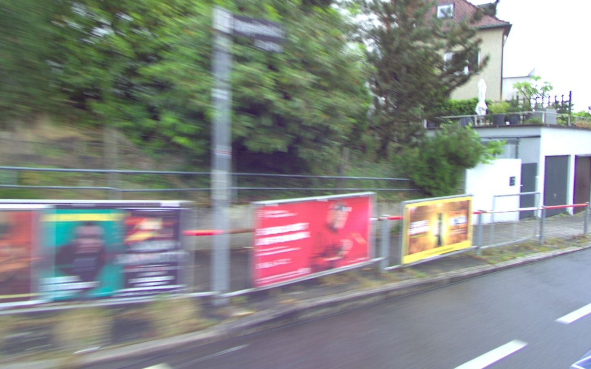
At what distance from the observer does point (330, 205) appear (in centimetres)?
485

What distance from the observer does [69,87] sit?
249 inches

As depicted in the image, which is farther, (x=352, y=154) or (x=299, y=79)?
(x=352, y=154)

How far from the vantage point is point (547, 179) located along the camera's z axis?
1370 centimetres

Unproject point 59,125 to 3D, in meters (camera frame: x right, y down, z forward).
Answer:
(-3.89, -0.94, 6.26)

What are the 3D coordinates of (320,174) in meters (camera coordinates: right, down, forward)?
(0.49, -0.20, 7.96)

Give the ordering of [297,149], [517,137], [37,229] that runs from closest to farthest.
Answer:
[37,229]
[297,149]
[517,137]

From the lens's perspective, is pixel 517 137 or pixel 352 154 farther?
pixel 517 137

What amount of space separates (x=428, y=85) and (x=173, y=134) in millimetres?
5782

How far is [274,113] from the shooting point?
5.67 meters

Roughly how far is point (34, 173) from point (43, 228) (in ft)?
7.44

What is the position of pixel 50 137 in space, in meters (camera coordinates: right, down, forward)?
(-3.73, -0.68, 5.76)

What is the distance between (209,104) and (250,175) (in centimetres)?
188

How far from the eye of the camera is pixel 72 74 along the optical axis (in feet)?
20.6

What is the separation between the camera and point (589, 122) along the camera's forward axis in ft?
53.3

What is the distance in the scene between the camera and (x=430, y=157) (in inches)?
359

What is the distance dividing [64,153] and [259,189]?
123 inches

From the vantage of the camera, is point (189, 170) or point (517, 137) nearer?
point (189, 170)

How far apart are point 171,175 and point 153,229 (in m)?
0.82

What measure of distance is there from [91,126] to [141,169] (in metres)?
1.87

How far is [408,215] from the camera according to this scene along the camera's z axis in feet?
19.0

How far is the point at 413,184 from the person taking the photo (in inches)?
375

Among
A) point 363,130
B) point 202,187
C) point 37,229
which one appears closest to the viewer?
point 37,229
